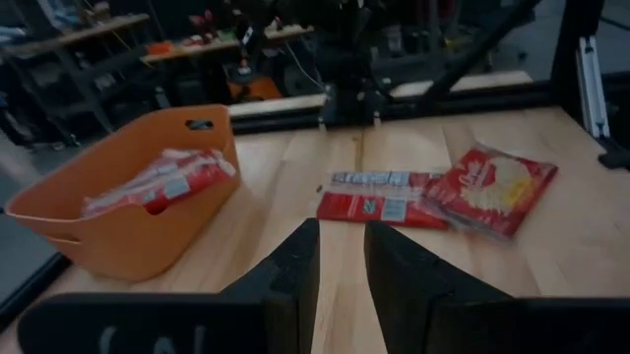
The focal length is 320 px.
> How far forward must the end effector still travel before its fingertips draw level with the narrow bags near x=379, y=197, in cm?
Close to 31.8 centimeters.
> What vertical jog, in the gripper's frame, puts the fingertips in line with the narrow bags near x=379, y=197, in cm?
For the arm to point straight at the narrow bags near x=379, y=197, its up/down shift in the end effector's frame is 12.1 centimeters down.
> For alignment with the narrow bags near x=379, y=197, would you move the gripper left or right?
I'd say right.
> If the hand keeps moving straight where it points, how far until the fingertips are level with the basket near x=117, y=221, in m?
Still 0.207 meters.
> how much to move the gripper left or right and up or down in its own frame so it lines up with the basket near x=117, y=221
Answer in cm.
The in-plane displacement from the gripper axis to the basket near x=117, y=221 amounts to 22.6 centimeters left and 10.3 centimeters down.
